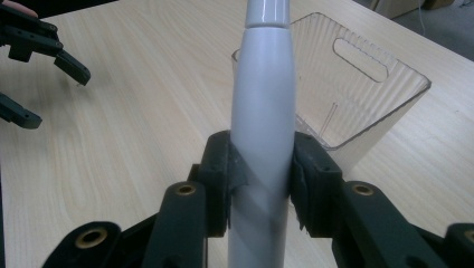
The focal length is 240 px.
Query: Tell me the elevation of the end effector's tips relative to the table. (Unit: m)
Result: The tips are 0.125 metres up.
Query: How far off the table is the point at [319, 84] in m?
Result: It's 0.059 metres up.
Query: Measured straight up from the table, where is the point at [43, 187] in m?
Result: Its height is 0.000 metres.
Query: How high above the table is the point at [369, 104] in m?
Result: It's 0.075 metres up.
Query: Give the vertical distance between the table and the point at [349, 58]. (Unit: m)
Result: Its height is 0.092 metres.
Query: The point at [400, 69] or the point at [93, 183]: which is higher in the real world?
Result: It's the point at [400, 69].
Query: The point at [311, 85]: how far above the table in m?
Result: It's 0.051 metres up.
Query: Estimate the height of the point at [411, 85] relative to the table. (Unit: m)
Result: Its height is 0.109 metres.
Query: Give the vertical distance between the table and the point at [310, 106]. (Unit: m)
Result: It's 0.027 metres up.
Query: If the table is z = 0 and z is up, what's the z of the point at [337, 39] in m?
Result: Its height is 0.104 metres.
